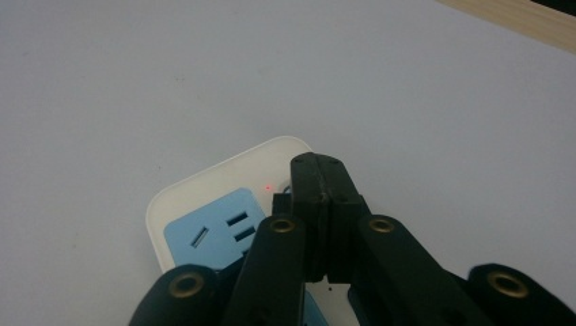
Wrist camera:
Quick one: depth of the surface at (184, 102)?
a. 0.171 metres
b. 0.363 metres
a.
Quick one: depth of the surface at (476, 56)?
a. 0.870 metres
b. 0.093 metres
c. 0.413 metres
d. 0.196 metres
d.
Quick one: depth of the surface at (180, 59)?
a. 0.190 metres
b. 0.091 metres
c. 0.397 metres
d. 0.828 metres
a.
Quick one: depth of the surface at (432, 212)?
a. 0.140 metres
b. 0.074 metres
a.
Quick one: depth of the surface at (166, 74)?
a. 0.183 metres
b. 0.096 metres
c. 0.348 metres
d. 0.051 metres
a.
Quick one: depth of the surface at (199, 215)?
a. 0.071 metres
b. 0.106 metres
b.
